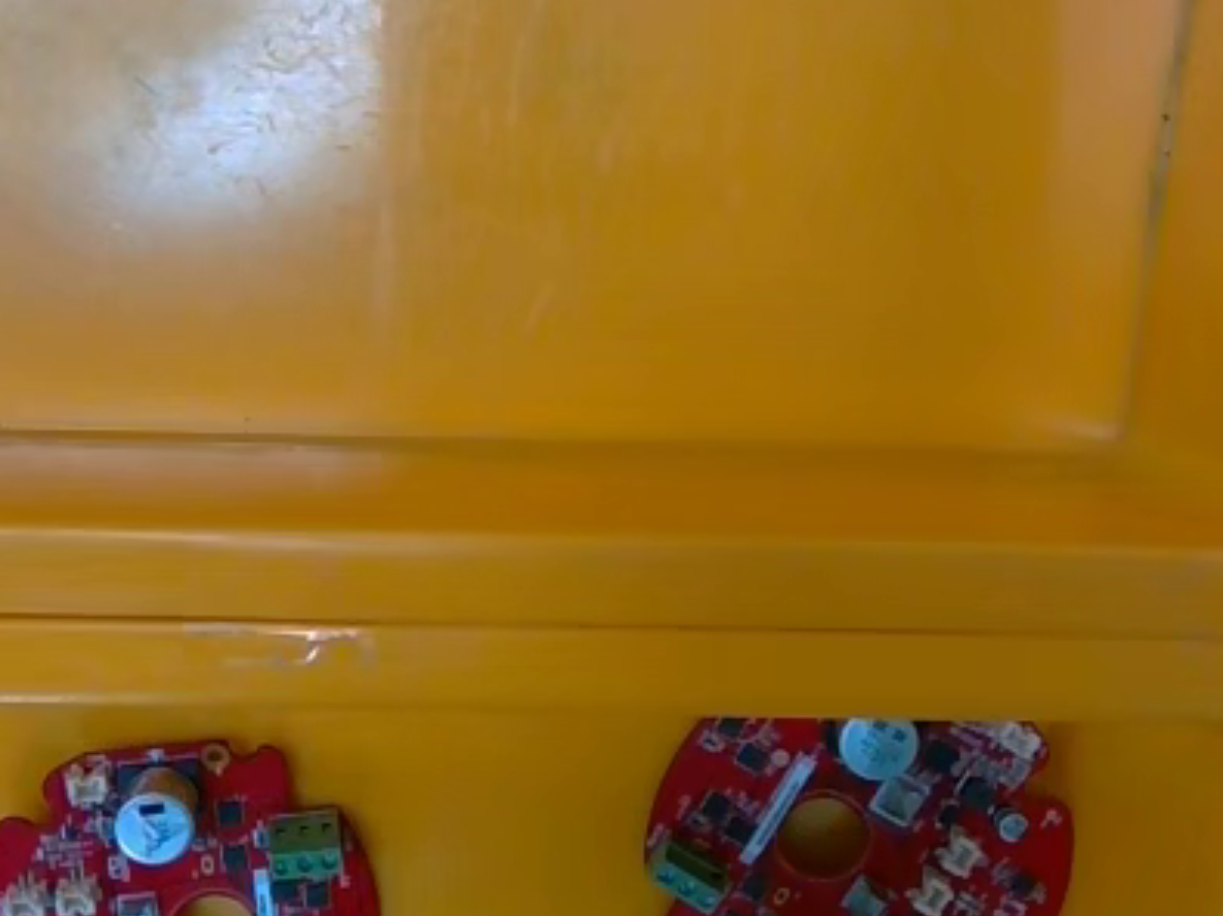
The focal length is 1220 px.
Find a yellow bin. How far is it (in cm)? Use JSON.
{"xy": [382, 273], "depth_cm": 24.1}
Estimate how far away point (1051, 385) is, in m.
0.25
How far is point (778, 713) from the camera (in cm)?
19.9
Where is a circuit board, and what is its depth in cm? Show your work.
Location: (918, 877)
Opposite edges: (664, 886), (1066, 886)
Span in pixels = 1066 − 664 = 402 px
Actual span ≈ 8.8 cm
Distance = focal length × actual span / span in pixels = 1220 × 8.8 / 402 = 26.7 cm
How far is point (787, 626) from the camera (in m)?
0.19
